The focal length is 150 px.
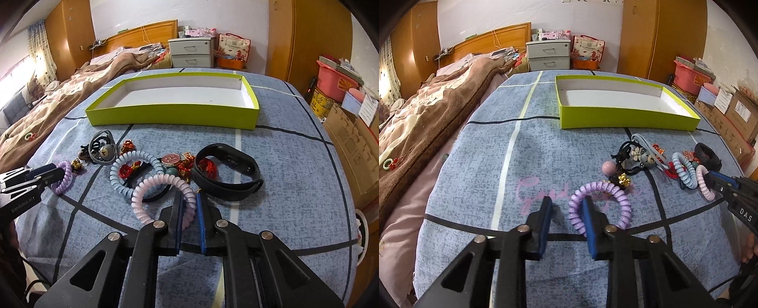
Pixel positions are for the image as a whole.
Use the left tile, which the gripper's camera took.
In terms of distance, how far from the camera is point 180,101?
23.9 centimetres

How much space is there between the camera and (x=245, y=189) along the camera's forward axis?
0.112 meters

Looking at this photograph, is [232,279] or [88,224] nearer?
[232,279]

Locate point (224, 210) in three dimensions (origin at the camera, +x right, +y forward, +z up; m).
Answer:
(0.031, 0.117, -0.044)

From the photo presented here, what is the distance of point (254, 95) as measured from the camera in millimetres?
182

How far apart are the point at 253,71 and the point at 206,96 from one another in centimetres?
168.7

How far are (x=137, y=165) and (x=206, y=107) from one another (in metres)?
0.104

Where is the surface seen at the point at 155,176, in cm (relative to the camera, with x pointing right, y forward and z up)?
(-2.9, 12.5, -1.5)

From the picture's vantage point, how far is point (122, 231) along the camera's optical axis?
0.350 feet

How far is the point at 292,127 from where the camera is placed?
7.15 inches

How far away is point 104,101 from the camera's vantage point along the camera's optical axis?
245 millimetres

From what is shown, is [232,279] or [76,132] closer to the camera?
[232,279]

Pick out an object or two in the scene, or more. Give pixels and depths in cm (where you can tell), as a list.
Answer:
- blue coil band (116,169)
- empty green box (170,116): 18.6 cm
- pink coil band (139,206)
- black wristband (224,187): 11.2 cm
- bear hair tie (104,150)

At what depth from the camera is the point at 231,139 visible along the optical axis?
172 mm

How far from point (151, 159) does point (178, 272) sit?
0.109 meters

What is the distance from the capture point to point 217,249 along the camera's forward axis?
62mm

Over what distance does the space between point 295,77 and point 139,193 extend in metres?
1.146

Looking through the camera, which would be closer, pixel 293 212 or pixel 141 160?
pixel 293 212
